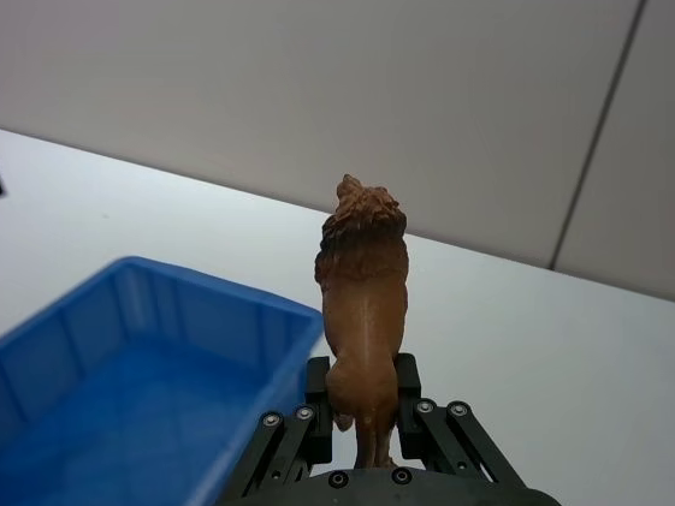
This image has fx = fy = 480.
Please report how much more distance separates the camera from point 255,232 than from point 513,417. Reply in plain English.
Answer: From the camera, point 255,232 is more distant than point 513,417 by 21.0 cm.
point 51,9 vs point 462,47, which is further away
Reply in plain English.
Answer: Of point 51,9 and point 462,47, the one sitting further away is point 51,9.
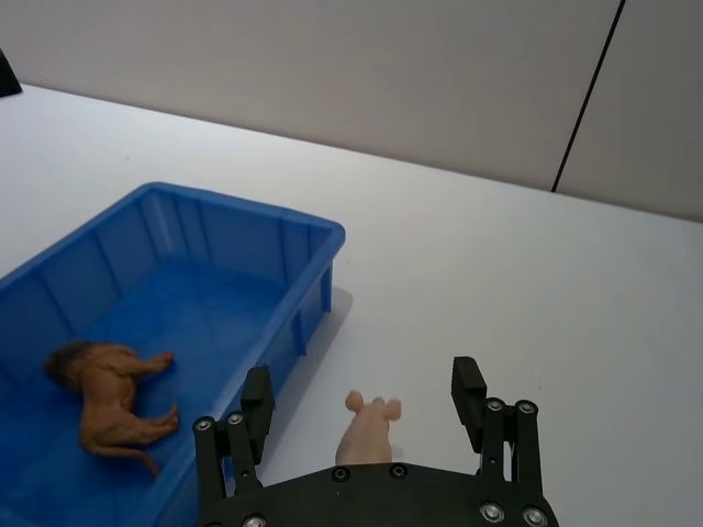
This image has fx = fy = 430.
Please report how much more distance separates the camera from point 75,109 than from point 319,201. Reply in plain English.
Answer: From the camera, point 75,109 is more distant than point 319,201 by 17.4 cm.
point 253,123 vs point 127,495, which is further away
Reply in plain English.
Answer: Of point 253,123 and point 127,495, the one sitting further away is point 253,123.
